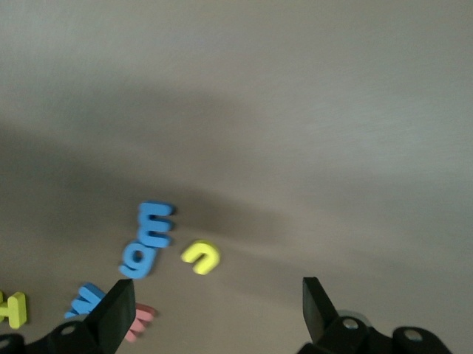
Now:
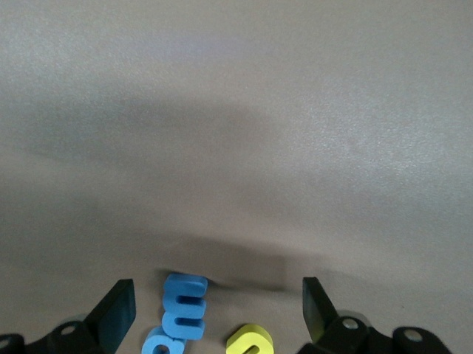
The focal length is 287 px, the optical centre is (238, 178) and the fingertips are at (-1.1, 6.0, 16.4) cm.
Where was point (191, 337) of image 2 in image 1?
[159, 245]
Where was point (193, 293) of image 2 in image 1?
[162, 213]
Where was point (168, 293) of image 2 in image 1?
[143, 212]
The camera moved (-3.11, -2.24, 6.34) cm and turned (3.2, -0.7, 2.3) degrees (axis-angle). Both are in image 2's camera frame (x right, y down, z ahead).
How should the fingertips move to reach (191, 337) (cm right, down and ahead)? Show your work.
Same point in image 1: (159, 245)
Lens distortion: small
Corrected for the turn = (159, 245) rotated by (-3.2, 0.7, -2.3) degrees = (165, 265)
Parallax in y = 265 - 337 = -72 px
Pixels from centre = 265 - 178 = 87 px
Depth = (focal length * move down - pixels from centre * move ahead) / parallax = (287 * (-2.24) - 87 * 6.34) / (-72) = (-642.88 - 551.58) / (-72) = -1194.46 / (-72) = 16.6 cm
Right of the camera ~ -2.8 cm
Down from the camera ~ 9.3 cm
Offset = (right, down, depth) - fingertips = (-2.8, 9.3, 16.6) - (-1.1, 6.0, 16.4) = (-1.7, 3.3, 0.2) cm
Would closing now pinch that exact spot? no
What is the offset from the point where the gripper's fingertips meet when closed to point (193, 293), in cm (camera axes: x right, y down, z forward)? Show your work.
Same point in image 1: (162, 213)
Lens distortion: small
Corrected for the turn = (162, 213) rotated by (-3.2, 0.7, -2.3) degrees = (167, 232)
Parallax in y = 232 - 293 = -61 px
Pixels from centre = 232 - 178 = 54 px
Depth = (focal length * move down - pixels from centre * move ahead) / parallax = (287 * (-2.24) - 54 * 6.34) / (-61) = (-642.88 - 342.36) / (-61) = -985.24 / (-61) = 16.2 cm
Right of the camera = (x - centre x) * depth / focal length = (193 - 238) * 16.2 / 287 = -2.5 cm
Down from the camera = (y - centre y) * depth / focal length = (293 - 178) * 16.2 / 287 = 6.5 cm
Offset = (right, down, depth) - fingertips = (-2.5, 6.5, 16.2) - (-1.1, 6.0, 16.4) = (-1.4, 0.5, -0.2) cm
Would closing now pinch that exact spot? yes
